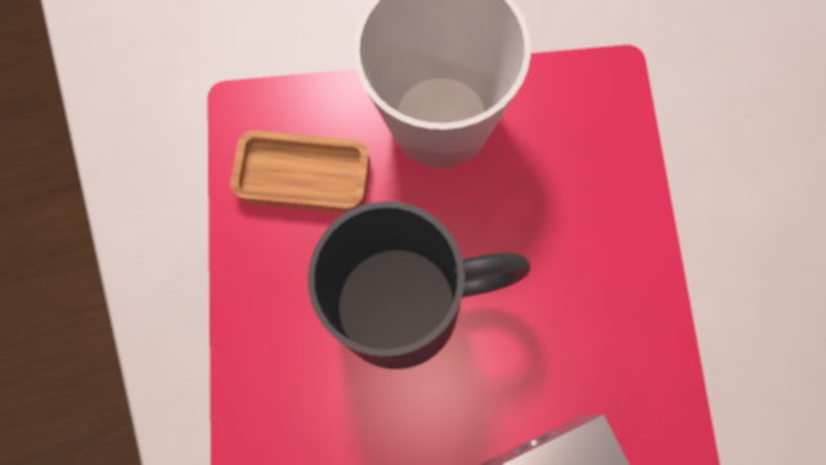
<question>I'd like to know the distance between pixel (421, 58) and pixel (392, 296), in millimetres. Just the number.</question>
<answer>143</answer>
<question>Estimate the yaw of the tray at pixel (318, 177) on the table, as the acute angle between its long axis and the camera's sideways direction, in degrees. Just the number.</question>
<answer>6</answer>
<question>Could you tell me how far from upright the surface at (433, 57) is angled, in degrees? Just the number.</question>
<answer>9</answer>
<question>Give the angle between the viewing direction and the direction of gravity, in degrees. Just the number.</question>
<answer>15</answer>
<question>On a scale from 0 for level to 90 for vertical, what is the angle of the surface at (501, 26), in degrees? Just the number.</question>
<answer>81</answer>
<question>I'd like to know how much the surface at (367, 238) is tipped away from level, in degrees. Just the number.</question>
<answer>90</answer>
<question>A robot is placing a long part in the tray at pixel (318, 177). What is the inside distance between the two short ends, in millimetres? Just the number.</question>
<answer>71</answer>
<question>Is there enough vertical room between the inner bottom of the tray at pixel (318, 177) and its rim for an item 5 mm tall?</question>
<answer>yes</answer>
